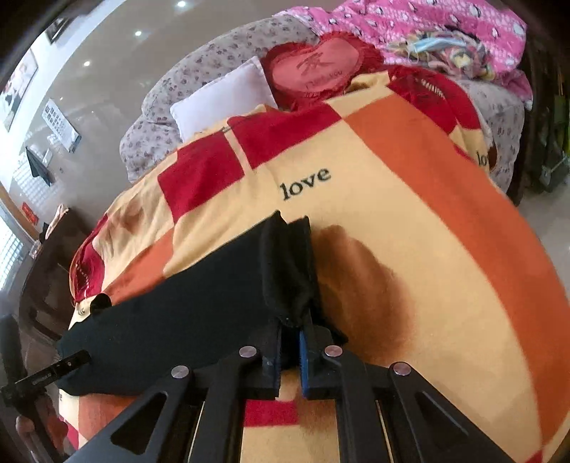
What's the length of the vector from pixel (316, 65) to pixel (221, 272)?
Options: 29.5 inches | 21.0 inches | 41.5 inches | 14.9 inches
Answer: 29.5 inches
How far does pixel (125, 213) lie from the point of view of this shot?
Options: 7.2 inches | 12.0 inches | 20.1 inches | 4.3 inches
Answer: 12.0 inches
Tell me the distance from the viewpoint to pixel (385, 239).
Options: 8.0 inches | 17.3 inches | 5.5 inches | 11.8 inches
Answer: 5.5 inches
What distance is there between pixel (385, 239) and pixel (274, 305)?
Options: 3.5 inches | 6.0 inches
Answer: 3.5 inches
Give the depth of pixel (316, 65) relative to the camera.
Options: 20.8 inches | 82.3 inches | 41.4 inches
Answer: 20.8 inches
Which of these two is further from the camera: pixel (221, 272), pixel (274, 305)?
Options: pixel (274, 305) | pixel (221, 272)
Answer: pixel (221, 272)
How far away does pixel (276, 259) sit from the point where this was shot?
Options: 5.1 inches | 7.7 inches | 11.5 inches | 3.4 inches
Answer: 5.1 inches
